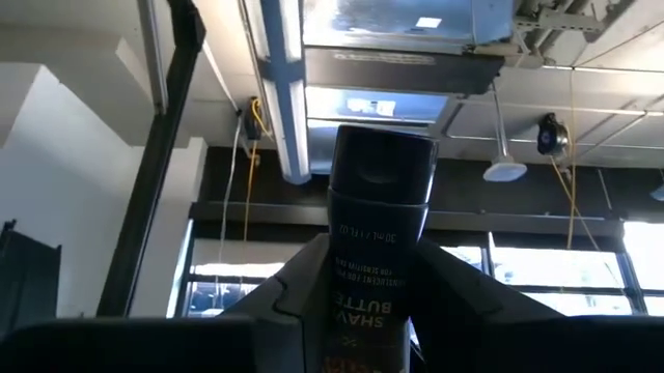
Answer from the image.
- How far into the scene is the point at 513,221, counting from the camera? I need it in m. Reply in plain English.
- Looking through the camera, the point at 513,221 is about 3.654 meters away.
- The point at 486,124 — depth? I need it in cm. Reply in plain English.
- The camera is separated from the point at 486,124 by 338.3 centimeters.
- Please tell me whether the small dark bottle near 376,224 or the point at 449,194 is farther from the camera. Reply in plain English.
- Of the small dark bottle near 376,224 and the point at 449,194, the one farther from the camera is the point at 449,194.
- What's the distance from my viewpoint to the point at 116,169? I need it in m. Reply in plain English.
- The point at 116,169 is at a depth of 3.503 meters.
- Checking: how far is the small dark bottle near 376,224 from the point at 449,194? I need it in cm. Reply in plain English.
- The distance from the small dark bottle near 376,224 to the point at 449,194 is 393.9 centimeters.
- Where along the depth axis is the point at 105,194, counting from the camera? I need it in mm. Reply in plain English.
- The point at 105,194 has a depth from the camera of 3290 millimeters.
